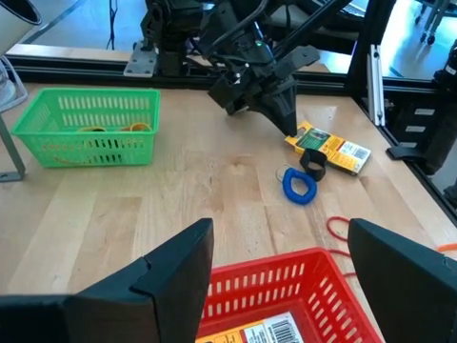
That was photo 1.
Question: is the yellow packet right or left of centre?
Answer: right

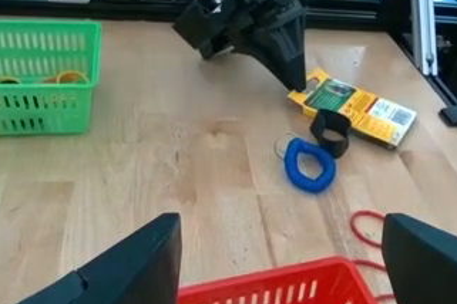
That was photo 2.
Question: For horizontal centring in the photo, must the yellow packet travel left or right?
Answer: left

